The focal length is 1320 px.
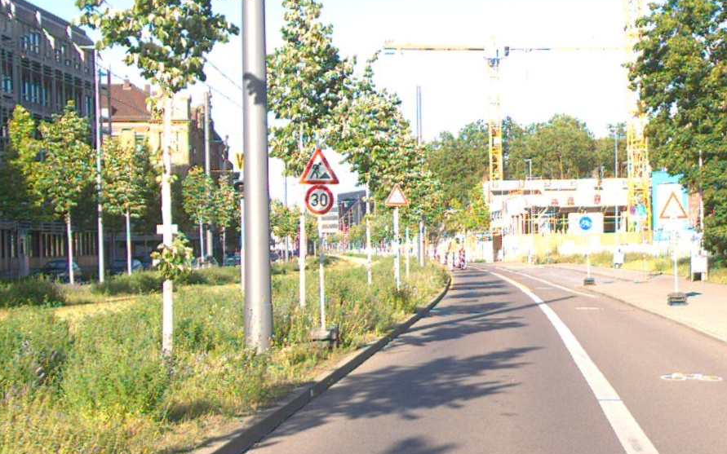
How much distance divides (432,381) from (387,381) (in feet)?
1.77

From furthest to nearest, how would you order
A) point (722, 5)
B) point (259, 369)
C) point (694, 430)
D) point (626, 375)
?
point (722, 5)
point (626, 375)
point (259, 369)
point (694, 430)

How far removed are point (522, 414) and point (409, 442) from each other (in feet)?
7.24

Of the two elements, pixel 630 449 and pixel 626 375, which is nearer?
pixel 630 449

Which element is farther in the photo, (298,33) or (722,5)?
(722,5)

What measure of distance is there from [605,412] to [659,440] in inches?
70.8

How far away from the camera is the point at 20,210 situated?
8063 centimetres

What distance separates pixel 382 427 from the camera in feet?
38.7

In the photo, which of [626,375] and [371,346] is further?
[371,346]

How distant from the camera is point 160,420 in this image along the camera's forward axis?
10.7m

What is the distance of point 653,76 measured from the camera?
54906 millimetres

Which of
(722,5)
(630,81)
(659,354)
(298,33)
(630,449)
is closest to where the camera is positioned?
(630,449)

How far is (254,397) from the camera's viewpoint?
1259 centimetres

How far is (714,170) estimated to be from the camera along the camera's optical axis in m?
50.4

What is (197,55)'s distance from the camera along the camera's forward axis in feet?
45.3

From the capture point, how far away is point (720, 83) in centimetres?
5124

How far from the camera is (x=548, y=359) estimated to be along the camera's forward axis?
1893 cm

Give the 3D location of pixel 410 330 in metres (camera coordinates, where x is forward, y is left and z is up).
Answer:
(25.73, -0.93, -1.92)

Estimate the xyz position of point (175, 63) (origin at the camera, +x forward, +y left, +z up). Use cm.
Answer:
(1366, 187, 157)

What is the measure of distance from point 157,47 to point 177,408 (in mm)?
3614

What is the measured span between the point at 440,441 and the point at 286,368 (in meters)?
4.73

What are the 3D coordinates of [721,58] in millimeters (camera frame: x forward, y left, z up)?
(52250, -14472, 6564)

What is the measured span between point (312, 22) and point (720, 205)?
30.9 meters
